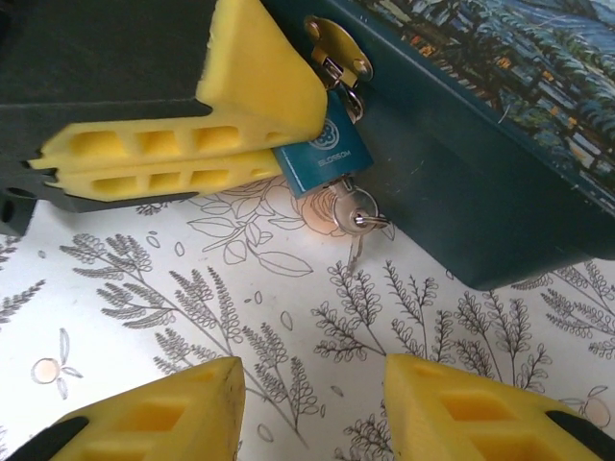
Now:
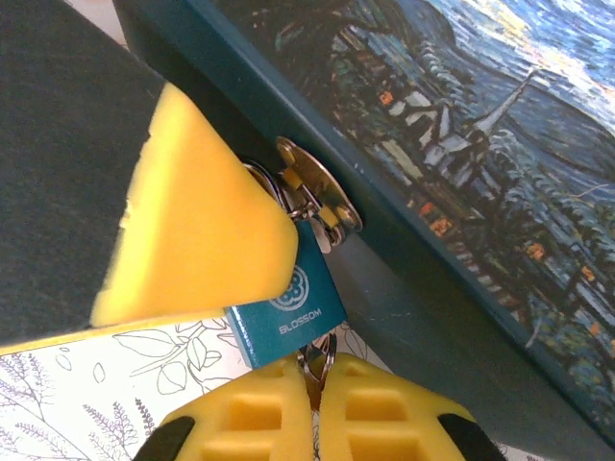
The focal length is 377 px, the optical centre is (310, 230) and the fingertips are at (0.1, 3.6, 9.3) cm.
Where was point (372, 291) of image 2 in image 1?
[393, 156]
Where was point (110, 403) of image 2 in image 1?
[189, 270]
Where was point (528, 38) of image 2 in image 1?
out of view
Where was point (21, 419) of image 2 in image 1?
[127, 281]
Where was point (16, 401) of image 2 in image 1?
[123, 269]
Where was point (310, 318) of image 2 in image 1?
[342, 156]
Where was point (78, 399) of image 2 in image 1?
[165, 267]
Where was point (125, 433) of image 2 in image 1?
[202, 292]
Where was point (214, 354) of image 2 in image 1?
[267, 234]
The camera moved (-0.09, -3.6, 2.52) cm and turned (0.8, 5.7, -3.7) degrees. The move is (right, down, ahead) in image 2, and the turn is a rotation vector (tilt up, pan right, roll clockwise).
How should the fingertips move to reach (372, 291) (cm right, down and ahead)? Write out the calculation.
Match in image 1: (393, 156)
Lens distortion: small
Without the rotation = (393, 156) rotated by (-0.8, -5.7, 3.7) degrees = (359, 167)
Shift in y = 167 − 291 = -124 px
Pixels from centre = 167 − 230 = -63 px
Depth = (focal length × move down − pixels from centre × move ahead) / shift = (377 × (-3.6) − (-63) × 2.52) / (-124) = (-1357.2 − (-158.76)) / (-124) = -1198.44 / (-124) = 9.7 cm
Right of the camera = (x − centre x) × depth / focal length = (372 − 310) × 9.7 / 377 = 1.6 cm
Down from the camera = (y − centre y) × depth / focal length = (291 − 230) × 9.7 / 377 = 1.6 cm
Offset = (right, down, depth) − fingertips = (1.6, 1.6, 9.7) − (0.1, 3.6, 9.3) = (1.5, -2.0, 0.4) cm
Between the fingers? maybe
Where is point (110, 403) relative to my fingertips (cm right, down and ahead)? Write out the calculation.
Match in image 1: (189, 270)
Lens distortion: small
Without the rotation = (189, 270) rotated by (-0.8, -5.7, 3.7) degrees = (143, 268)
Shift in y = 268 − 403 = -135 px
Pixels from centre = 268 − 230 = 38 px
Depth = (focal length × move down − pixels from centre × move ahead) / shift = (377 × (-3.6) − 38 × 2.52) / (-135) = (-1357.2 − 95.76) / (-135) = -1452.96 / (-135) = 10.8 cm
Right of the camera ≈ -5.8 cm
Down from the camera ≈ 5.1 cm
Offset = (right, down, depth) − fingertips = (-5.8, 5.1, 10.8) − (0.1, 3.6, 9.3) = (-5.9, 1.5, 1.5) cm
Between the fingers? no
